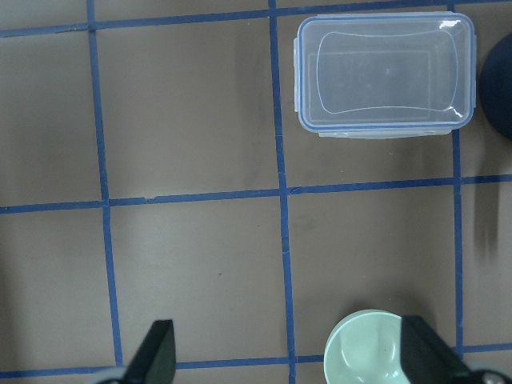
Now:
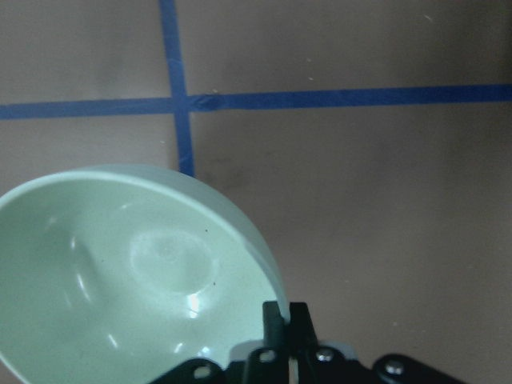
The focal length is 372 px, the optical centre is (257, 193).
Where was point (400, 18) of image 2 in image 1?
[378, 154]
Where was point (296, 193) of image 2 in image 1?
[338, 231]
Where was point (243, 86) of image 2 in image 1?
[312, 183]
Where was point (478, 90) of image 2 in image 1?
[414, 182]
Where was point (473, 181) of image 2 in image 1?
[418, 222]
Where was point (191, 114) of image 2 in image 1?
[288, 196]
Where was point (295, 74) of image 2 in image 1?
[335, 177]
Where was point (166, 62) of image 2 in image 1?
[277, 173]
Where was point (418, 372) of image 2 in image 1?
on the gripper
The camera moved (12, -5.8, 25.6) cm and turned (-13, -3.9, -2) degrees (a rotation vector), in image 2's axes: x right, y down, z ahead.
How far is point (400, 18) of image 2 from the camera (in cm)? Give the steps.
In image 1: (378, 154)
Lens distortion: small
Without the rotation = (378, 154) rotated by (13, 3.9, 2) degrees = (417, 68)
Disparity in y = 68 - 18 = 50 px
Pixels from centre = 68 - 193 = -125 px
Depth = (focal length * move down - pixels from centre * move ahead) / disparity = (372 * (-5.8) - (-125) * 25.6) / 50 = (-2157.6 - (-3200)) / 50 = 1042.4 / 50 = 20.8 cm
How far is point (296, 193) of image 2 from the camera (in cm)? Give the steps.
In image 1: (338, 231)
Lens distortion: small
Without the rotation = (338, 231) rotated by (13, 3.9, 2) degrees = (365, 149)
Disparity in x = 365 - 296 = 69 px
Pixels from centre = 365 - 257 = 108 px
Depth = (focal length * move right - pixels from centre * move ahead) / disparity = (372 * 12 - 108 * 25.6) / 69 = (4464 - 2764.8) / 69 = 1699.2 / 69 = 24.6 cm
